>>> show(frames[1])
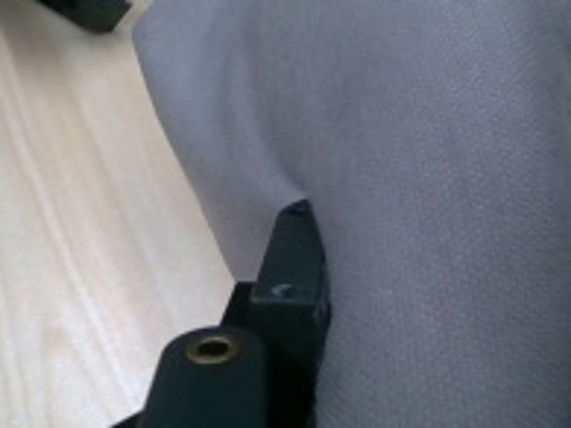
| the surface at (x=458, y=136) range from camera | 7 centimeters. |
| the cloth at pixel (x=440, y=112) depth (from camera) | 7 centimeters. |
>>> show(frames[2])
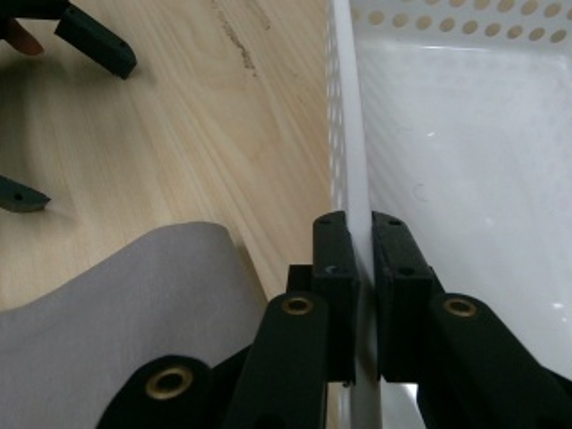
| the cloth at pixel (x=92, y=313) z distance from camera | 15 centimeters. |
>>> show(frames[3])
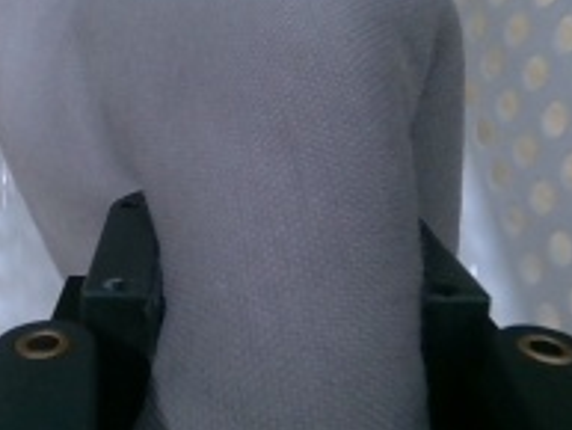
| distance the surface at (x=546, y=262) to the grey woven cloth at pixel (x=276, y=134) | 13 centimeters. |
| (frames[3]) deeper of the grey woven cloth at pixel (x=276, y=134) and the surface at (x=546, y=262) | The surface at (x=546, y=262). |
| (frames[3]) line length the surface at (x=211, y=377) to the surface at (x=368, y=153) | 3 centimeters. |
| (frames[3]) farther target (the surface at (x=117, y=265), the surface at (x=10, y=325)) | The surface at (x=10, y=325). |
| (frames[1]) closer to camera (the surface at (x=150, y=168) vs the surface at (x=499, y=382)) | The surface at (x=499, y=382). |
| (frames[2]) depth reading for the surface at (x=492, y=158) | 21 centimeters. |
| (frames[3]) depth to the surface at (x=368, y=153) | 7 centimeters. |
